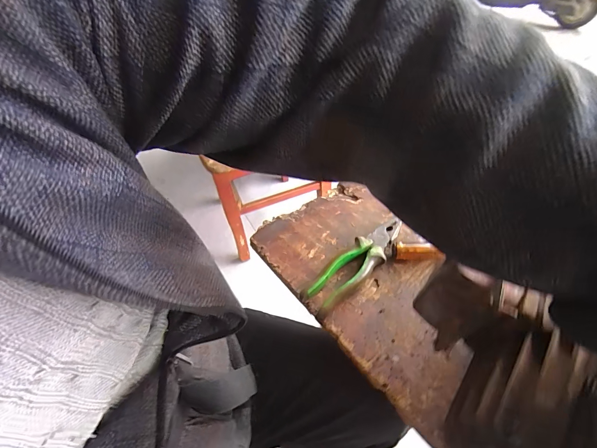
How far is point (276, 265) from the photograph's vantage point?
1.568ft

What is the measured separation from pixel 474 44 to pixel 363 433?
1.513ft

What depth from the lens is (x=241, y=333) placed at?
1.564ft

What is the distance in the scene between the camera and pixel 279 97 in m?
0.191

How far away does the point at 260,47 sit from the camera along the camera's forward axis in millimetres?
167

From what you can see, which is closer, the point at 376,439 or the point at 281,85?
the point at 281,85

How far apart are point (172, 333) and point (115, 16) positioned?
0.724ft

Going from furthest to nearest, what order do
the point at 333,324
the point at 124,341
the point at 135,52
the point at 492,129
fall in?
1. the point at 333,324
2. the point at 124,341
3. the point at 135,52
4. the point at 492,129

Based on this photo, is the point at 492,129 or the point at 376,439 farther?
the point at 376,439

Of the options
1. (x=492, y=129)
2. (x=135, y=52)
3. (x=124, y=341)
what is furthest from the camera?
(x=124, y=341)

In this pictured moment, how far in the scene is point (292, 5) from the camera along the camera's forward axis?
165mm

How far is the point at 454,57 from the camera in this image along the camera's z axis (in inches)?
6.05

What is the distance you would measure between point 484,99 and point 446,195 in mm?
49

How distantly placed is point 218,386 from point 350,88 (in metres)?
0.281

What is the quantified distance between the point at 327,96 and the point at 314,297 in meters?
0.300

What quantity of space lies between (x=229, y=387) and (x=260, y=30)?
307mm

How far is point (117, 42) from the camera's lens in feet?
0.557

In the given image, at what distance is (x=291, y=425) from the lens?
0.440 metres

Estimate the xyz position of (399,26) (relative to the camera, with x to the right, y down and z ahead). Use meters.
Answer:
(0.049, -0.096, 0.160)

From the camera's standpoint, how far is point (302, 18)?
17.4cm

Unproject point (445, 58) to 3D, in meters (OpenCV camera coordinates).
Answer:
(0.069, -0.078, 0.154)

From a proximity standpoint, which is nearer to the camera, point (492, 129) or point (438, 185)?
point (492, 129)

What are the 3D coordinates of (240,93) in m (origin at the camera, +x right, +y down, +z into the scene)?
(-0.032, -0.071, 0.181)
